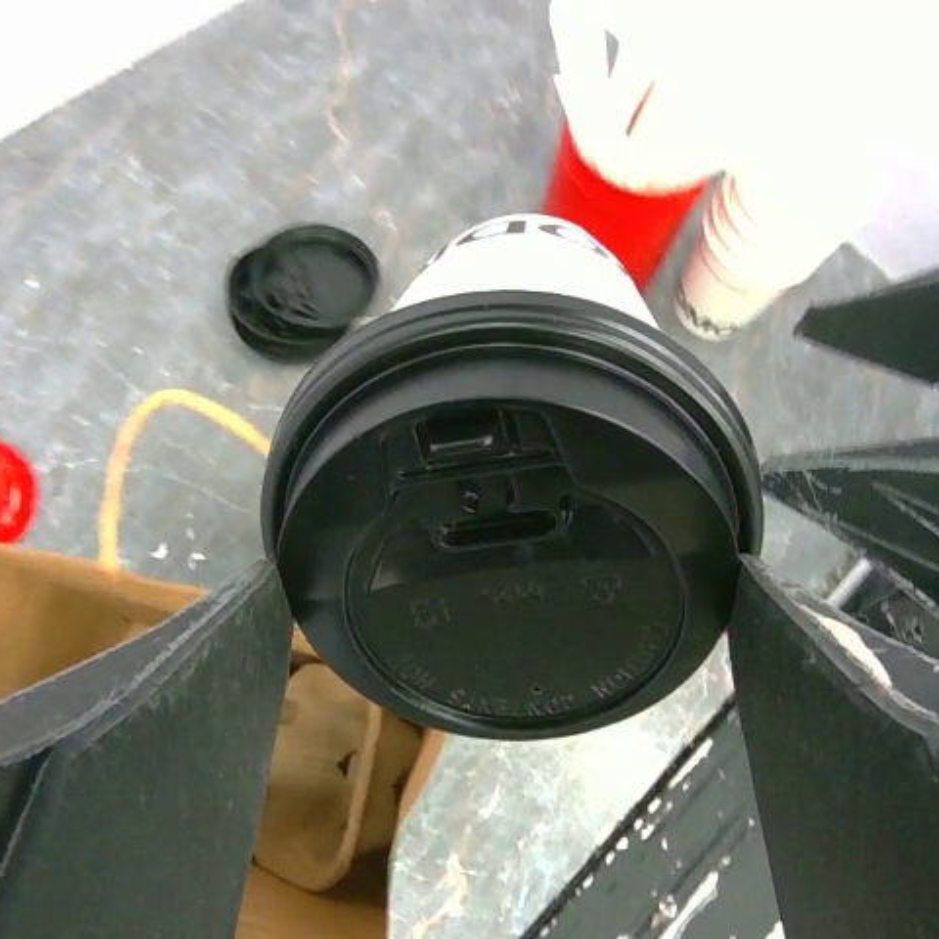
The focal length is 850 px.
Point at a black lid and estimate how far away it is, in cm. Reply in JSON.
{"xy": [302, 284], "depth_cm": 61.7}
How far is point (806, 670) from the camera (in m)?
0.105
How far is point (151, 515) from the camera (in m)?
0.590
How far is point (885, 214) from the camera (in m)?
0.755
